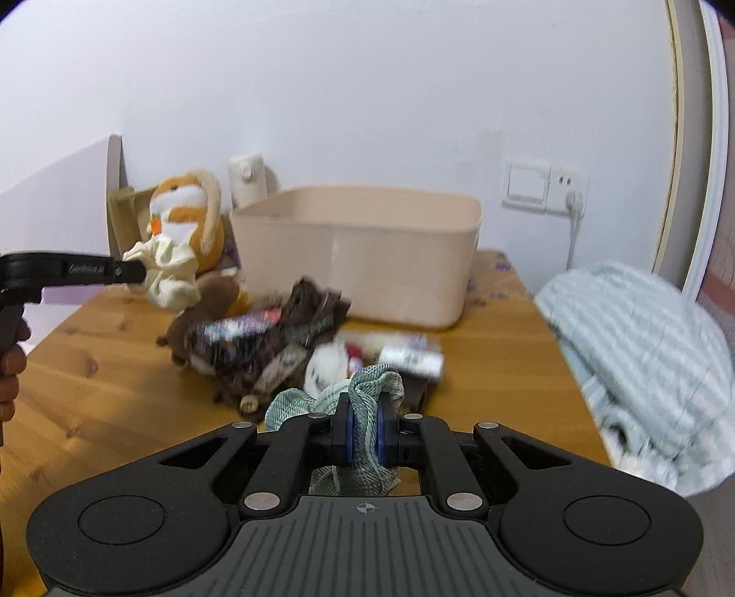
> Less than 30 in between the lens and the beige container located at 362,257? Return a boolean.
true
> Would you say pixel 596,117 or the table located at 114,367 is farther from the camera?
pixel 596,117
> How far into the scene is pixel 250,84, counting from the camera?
about 19.3 in
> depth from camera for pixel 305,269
about 14.7 in
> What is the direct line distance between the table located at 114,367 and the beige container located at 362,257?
about 12.6 in
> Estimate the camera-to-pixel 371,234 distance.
about 12.6 in
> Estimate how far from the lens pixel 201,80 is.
about 19.0 in
